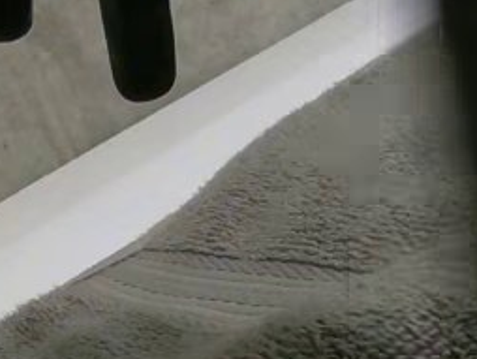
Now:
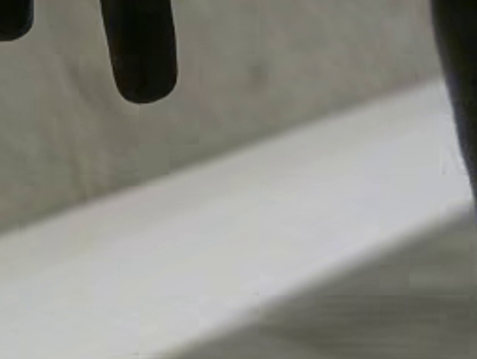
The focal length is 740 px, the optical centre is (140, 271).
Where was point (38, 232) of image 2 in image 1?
[19, 200]
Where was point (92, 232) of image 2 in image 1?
[88, 180]
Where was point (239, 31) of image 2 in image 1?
out of view
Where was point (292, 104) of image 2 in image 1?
[263, 17]
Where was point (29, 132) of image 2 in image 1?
out of view
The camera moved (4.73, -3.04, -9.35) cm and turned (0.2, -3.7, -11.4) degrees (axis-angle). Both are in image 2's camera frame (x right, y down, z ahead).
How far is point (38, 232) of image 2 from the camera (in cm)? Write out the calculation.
Match in image 1: (19, 200)
Lens distortion: small
Corrected for the turn = (19, 200) rotated by (-0.2, 3.7, 11.4) degrees = (83, 186)
Disparity in y = 186 - 232 = -46 px
Pixels from centre = 186 - 271 = -85 px
Depth = (focal length * move down - pixels from centre * move ahead) / disparity = (740 * (-3.04) - (-85) * (-9.35)) / (-46) = (-2249.6 - 794.75) / (-46) = -3044.35 / (-46) = 66.2 cm
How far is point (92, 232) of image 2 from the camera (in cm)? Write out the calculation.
Match in image 1: (88, 180)
Lens distortion: small
Corrected for the turn = (88, 180) rotated by (-0.2, 3.7, 11.4) degrees = (154, 179)
Disparity in x = 154 - 92 = 62 px
Pixels from centre = 154 - 140 = 14 px
Depth = (focal length * move right - pixels from centre * move ahead) / disparity = (740 * 4.73 - 14 * (-9.35)) / 62 = (3500.2 - (-130.9)) / 62 = 3631.1 / 62 = 58.6 cm
